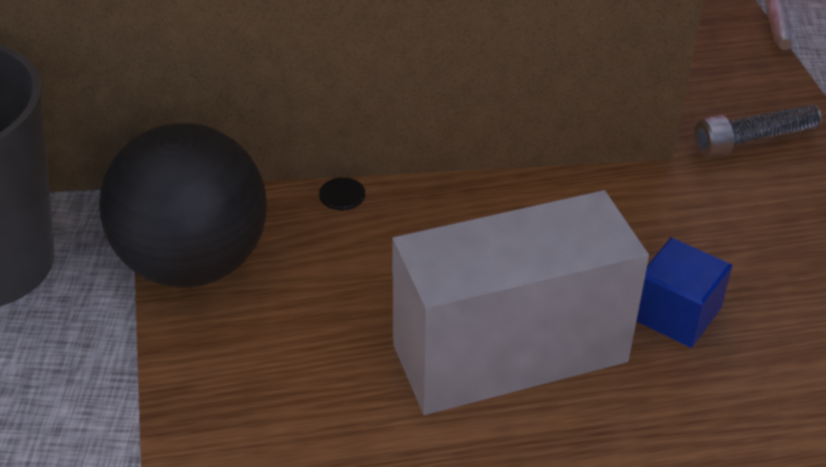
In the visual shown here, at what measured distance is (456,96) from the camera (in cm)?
53.0

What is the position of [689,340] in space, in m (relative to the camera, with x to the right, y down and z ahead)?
(0.109, 0.042, 0.477)

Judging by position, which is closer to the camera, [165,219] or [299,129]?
[165,219]

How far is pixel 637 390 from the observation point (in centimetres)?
46.5

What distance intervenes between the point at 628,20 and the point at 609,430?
0.175 m

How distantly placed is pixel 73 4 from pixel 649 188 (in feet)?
0.861

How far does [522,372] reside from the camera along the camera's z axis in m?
0.457

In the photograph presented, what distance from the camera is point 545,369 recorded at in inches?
18.14

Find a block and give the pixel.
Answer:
(515, 300)

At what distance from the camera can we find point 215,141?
1.556ft

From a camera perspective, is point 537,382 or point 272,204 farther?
point 272,204

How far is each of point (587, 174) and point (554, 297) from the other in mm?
137

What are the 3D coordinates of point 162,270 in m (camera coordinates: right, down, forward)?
(-0.098, 0.015, 0.471)

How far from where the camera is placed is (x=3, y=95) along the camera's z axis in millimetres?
491

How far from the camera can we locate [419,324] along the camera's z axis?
0.430m

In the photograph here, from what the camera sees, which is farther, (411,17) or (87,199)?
(87,199)

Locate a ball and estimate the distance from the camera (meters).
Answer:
(183, 204), 0.458 meters

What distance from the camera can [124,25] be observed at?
491mm

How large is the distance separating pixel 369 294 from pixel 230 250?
6.3 cm
